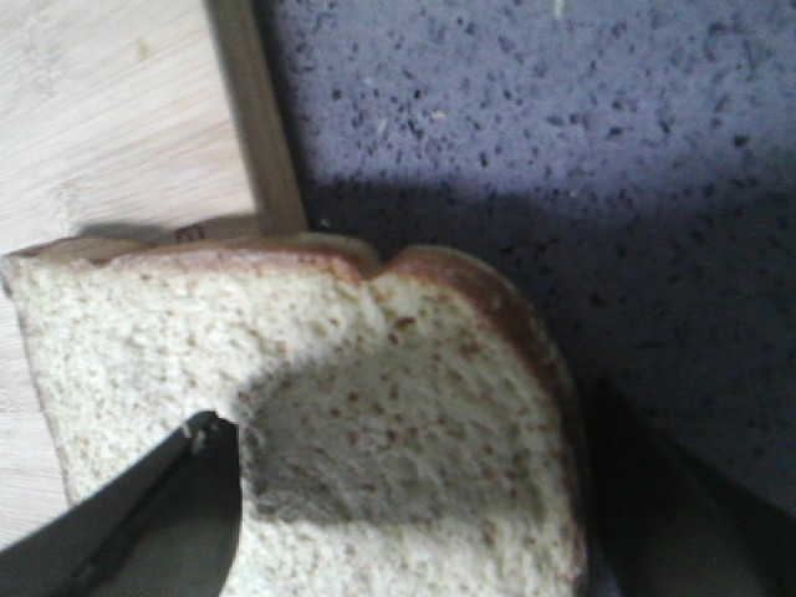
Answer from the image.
Q: In which direction and by how much should the end effector translate sideways to align with the wooden cutting board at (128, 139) in inches?
A: Left by 2.8 in.
Q: Compute the depth of the bread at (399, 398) in camera coordinates. In inches, please.
A: 4.4 in.
Q: Q: in the end effector's frame, how should the end effector translate to align with the bread in inches?
A: Left by 0.1 in and up by 0.5 in.
